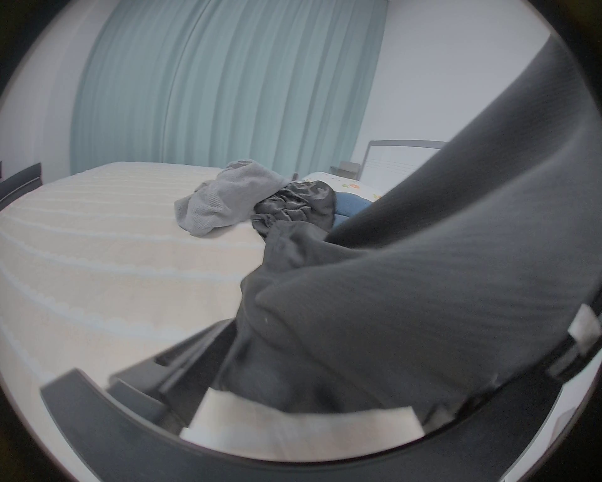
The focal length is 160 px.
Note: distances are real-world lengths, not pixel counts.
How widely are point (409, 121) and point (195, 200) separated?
1.186 meters

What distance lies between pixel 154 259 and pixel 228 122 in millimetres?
1376

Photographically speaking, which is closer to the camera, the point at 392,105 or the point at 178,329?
the point at 178,329

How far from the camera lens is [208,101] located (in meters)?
0.933

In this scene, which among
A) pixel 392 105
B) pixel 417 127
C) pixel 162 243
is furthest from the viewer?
pixel 392 105

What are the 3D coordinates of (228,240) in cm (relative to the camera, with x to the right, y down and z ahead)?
(-11.3, 0.0, 24.4)

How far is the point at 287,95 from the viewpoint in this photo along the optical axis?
3.411ft

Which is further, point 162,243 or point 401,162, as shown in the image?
point 401,162

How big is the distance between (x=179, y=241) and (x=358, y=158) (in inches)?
57.85

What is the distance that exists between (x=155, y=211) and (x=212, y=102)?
4.294 feet

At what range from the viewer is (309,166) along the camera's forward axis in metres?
1.450

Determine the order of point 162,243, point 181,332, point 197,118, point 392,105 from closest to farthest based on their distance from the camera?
point 181,332
point 162,243
point 392,105
point 197,118

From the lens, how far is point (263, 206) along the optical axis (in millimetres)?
340

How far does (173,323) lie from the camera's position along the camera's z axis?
10.7 centimetres

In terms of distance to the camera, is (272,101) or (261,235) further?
(272,101)

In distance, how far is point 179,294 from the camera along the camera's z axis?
134 millimetres

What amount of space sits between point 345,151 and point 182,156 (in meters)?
1.480

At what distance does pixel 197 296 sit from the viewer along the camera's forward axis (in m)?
0.140

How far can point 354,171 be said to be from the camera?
1.225 m

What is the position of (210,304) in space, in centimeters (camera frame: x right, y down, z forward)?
(-8.5, 6.1, 13.7)

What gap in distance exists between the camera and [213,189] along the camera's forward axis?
0.243 meters

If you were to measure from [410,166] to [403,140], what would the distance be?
0.208 meters

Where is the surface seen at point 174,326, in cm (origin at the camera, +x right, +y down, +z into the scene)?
(-10.5, 7.2, 10.5)
